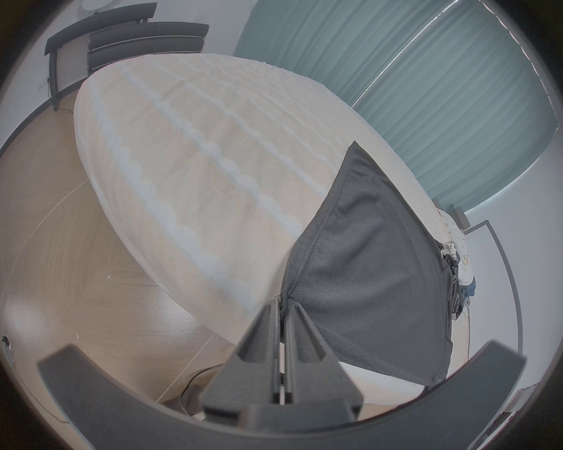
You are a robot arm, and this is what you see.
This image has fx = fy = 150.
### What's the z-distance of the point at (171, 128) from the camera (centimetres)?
The range from the camera to the point at (171, 128) is 12.7 cm.

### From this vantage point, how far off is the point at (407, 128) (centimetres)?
The point at (407, 128) appears at a camera distance of 102.1 cm.

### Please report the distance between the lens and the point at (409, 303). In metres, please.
The point at (409, 303) is at a depth of 0.186 m.

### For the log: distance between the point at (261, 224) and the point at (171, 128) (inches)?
The straight-line distance between the point at (261, 224) and the point at (171, 128) is 5.9 in.

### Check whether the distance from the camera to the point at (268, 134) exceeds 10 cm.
Yes.

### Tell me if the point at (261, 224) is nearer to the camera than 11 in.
Yes.

